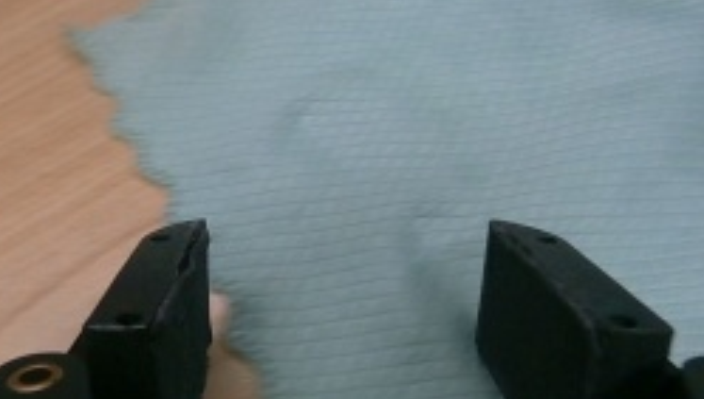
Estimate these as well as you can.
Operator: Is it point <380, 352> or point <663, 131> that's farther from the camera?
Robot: point <663, 131>
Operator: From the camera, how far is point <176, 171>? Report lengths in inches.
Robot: 5.0
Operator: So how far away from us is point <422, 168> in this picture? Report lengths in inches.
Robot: 5.1
